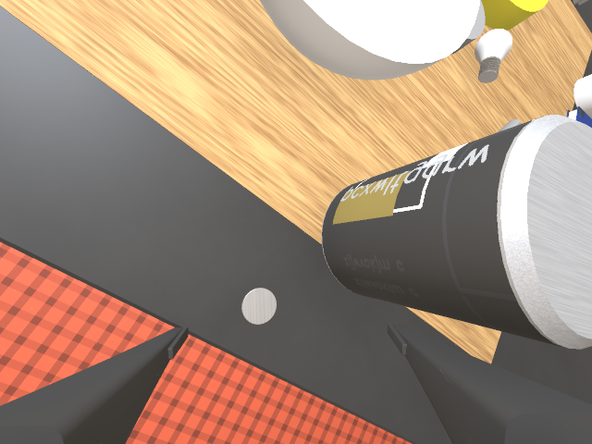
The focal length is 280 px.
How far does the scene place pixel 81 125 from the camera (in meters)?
0.131

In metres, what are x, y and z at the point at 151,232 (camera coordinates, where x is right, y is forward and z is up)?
(-0.071, 0.138, -0.005)

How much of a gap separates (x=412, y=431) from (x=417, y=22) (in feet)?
0.894

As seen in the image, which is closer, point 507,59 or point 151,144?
point 151,144

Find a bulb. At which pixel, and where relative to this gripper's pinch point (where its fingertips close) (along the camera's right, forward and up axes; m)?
(492, 53), offset (0.161, 0.088, 0.188)

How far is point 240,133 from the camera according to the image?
0.523 ft

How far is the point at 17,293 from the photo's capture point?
76.2cm

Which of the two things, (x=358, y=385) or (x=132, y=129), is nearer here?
(x=132, y=129)

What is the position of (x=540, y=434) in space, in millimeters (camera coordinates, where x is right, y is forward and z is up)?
(58, 67, -50)

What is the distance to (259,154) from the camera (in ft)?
0.534

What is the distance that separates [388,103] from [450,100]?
6.5cm

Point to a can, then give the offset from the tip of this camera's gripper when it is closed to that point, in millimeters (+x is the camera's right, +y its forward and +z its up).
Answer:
(478,233), offset (56, -58, 50)

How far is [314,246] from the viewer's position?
0.173 m

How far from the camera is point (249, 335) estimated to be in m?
0.153

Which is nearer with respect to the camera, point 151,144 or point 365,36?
point 151,144

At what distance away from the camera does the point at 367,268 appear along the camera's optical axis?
0.134 m

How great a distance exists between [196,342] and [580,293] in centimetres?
100.8

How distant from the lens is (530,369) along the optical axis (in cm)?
24.4

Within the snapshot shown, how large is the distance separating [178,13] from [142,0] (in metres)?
0.017

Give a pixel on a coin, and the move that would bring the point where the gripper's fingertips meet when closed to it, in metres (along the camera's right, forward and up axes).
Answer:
(259, 305), offset (-0.016, 0.015, 0.007)
